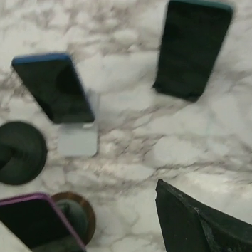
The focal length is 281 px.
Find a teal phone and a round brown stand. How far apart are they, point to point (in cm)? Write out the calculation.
Teal phone: pixel (192, 47), depth ≈ 33.6 cm
Round brown stand: pixel (78, 218), depth ≈ 42.4 cm
Difference in the image plane ≈ 26.6 cm
Depth difference = 42.4 - 33.6 = 8.8 cm
Distance = √(difference in the image plane² + depth difference²) = √(26.6² + 8.8²) = 28.0 cm
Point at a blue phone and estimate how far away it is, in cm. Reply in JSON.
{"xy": [52, 87], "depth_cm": 34.0}
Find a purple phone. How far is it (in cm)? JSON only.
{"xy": [38, 225], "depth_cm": 32.6}
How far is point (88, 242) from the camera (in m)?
0.43
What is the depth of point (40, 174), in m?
0.47
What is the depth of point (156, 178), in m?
0.42
